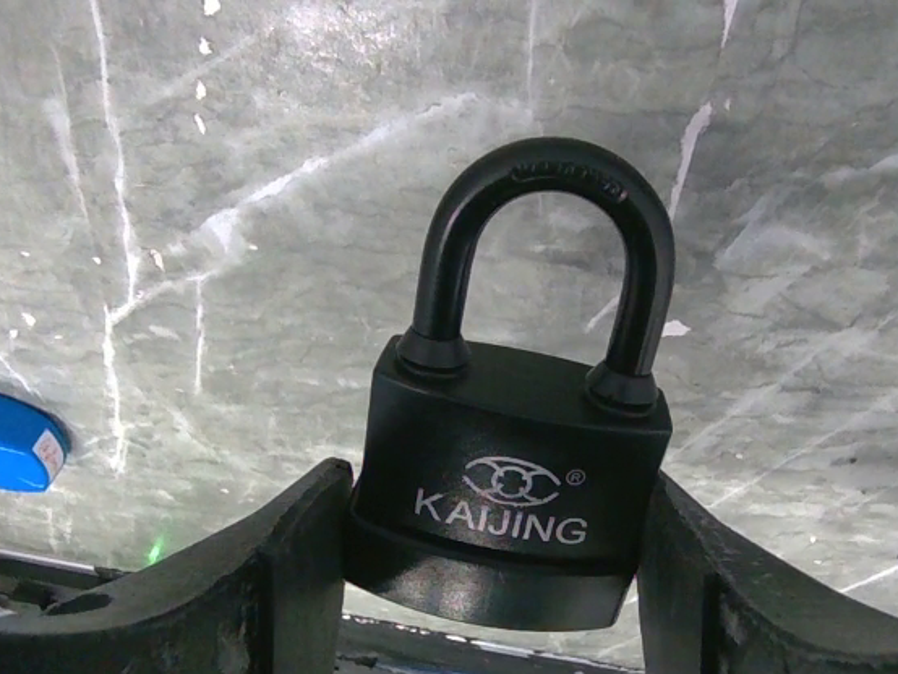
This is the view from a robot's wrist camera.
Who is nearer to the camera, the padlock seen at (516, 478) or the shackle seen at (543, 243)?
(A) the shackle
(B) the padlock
B

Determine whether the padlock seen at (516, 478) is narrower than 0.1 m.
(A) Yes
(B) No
A

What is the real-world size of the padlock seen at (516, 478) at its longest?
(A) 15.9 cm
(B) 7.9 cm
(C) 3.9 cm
B

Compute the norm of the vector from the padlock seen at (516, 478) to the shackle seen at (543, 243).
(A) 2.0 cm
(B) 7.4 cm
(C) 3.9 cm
B

